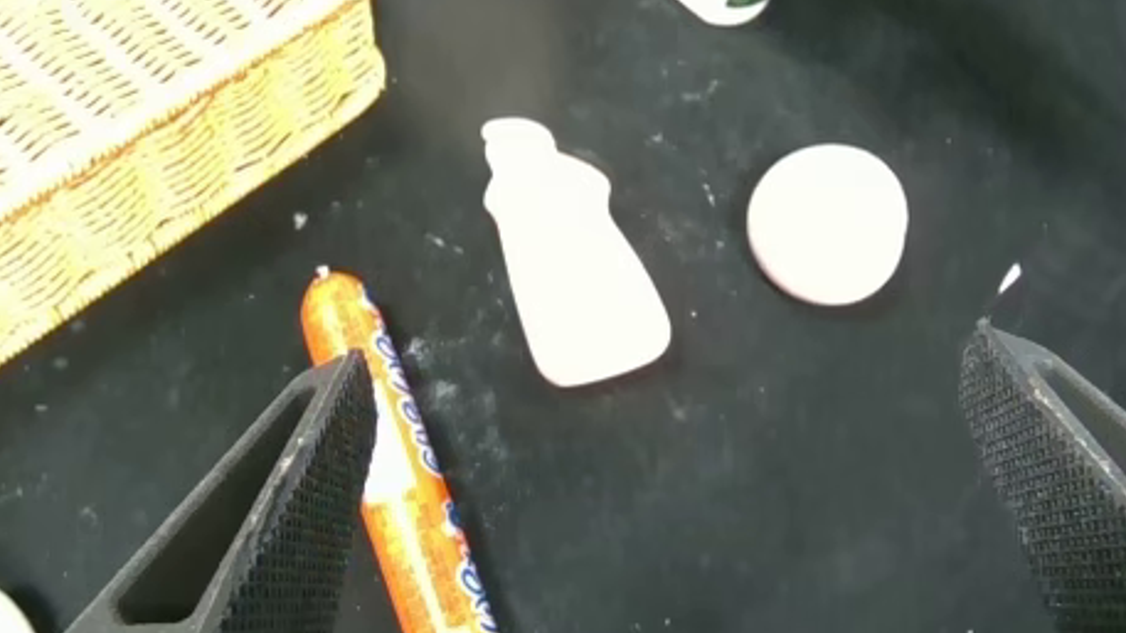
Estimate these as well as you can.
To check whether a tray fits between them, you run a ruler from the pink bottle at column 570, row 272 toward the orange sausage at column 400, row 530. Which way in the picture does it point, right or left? left
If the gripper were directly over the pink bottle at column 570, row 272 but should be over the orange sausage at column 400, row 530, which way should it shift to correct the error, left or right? left
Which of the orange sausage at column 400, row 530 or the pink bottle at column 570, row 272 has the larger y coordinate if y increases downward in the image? the orange sausage
